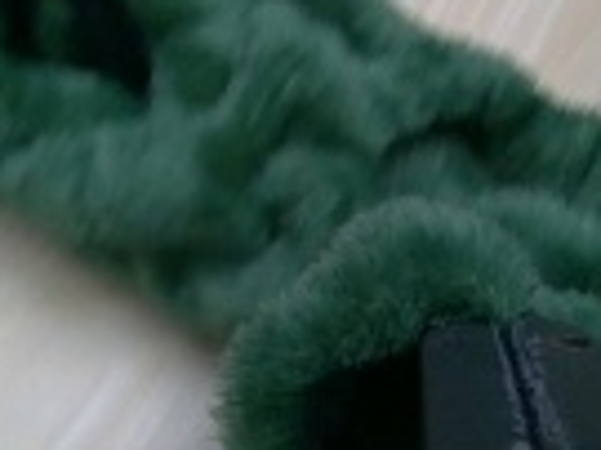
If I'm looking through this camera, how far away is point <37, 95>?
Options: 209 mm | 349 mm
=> 209 mm
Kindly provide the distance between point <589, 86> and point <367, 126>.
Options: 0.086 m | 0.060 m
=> 0.086 m
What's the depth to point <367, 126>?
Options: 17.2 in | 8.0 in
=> 8.0 in
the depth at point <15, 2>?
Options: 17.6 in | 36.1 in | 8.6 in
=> 8.6 in
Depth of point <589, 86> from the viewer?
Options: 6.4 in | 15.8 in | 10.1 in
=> 10.1 in
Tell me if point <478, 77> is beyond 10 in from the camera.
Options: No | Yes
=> No
